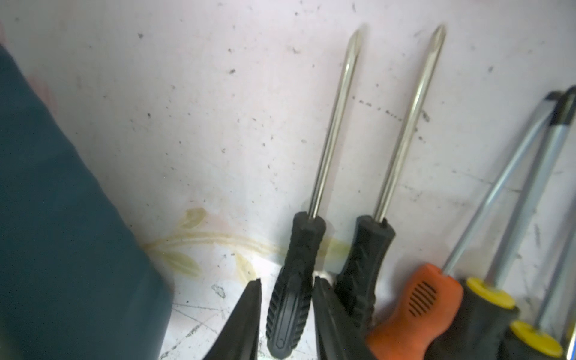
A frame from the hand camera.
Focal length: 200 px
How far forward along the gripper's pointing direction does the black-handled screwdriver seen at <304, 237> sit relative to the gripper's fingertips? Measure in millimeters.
9 mm.
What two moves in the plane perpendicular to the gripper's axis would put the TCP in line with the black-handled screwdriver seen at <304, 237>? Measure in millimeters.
Right by 8 mm / up by 24 mm.
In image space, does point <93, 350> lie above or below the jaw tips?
Below.
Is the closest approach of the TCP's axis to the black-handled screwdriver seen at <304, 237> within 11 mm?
No.
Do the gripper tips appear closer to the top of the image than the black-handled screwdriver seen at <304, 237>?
No.
